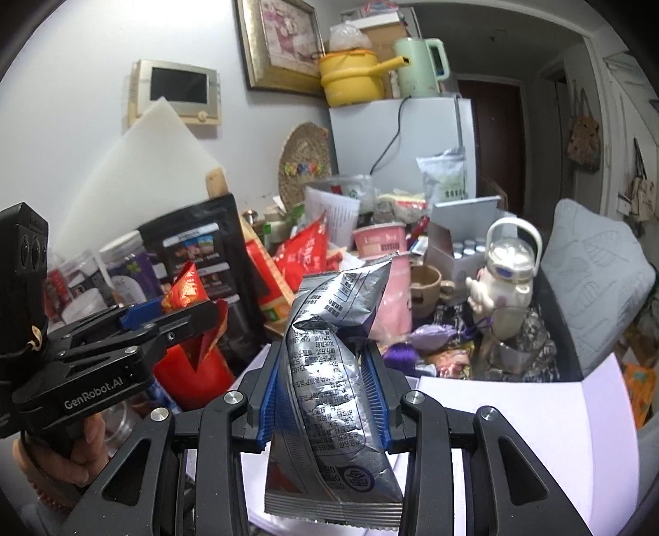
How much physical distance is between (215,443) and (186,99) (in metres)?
0.59

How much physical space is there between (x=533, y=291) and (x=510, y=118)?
3.42 m

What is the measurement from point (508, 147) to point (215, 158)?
3.66 meters

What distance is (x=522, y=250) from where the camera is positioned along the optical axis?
28.9 centimetres

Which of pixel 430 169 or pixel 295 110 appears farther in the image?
pixel 295 110

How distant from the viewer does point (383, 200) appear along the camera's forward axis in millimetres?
598

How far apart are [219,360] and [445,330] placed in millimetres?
309

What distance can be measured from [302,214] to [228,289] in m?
0.31

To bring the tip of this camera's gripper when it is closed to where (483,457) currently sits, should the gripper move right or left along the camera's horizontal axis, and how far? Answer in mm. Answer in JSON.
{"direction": "right", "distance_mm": 44}

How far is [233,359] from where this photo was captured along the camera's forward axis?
14.63 inches

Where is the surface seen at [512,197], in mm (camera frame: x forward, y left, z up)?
(2728, -2659, 1181)

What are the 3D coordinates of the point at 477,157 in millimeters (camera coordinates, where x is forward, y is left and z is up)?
(666, -516, 417)

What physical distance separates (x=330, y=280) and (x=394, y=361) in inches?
8.58

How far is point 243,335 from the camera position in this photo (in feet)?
1.21

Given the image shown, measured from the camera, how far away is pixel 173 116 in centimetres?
35.6

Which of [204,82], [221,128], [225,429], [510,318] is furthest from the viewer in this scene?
[221,128]

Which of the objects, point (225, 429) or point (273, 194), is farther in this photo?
point (273, 194)

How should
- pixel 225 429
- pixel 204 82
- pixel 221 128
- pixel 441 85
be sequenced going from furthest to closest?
1. pixel 441 85
2. pixel 221 128
3. pixel 204 82
4. pixel 225 429

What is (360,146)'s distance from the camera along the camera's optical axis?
2.663ft

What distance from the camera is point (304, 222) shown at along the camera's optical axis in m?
0.56

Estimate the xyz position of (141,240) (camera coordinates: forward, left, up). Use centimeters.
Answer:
(23.6, 21.3, 4.7)

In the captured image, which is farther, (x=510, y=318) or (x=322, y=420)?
(x=510, y=318)

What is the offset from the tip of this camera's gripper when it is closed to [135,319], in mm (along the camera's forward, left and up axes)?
(17, 139, 9)

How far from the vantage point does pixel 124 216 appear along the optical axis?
0.33 meters

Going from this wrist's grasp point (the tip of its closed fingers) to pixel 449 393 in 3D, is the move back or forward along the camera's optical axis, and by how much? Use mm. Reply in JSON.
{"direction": "forward", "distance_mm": 107}

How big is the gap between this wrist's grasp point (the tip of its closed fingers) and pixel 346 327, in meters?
0.03

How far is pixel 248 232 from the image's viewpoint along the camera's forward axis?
33.2cm
